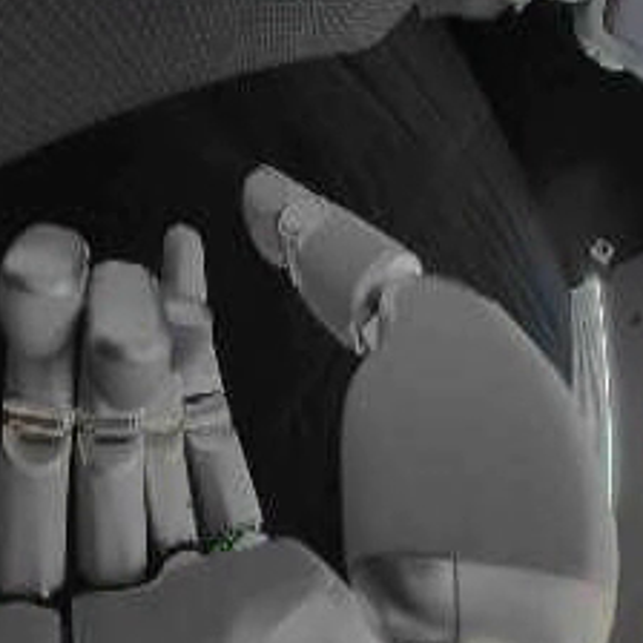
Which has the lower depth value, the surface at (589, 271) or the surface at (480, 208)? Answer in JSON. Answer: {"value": "surface at (480, 208)"}
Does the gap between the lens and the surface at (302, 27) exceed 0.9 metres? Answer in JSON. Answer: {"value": false}
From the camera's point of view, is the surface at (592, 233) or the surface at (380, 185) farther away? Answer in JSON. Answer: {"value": "surface at (592, 233)"}
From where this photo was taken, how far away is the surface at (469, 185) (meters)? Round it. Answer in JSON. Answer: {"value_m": 1.7}
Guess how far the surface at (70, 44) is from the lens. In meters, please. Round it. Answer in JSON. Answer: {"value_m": 0.2}
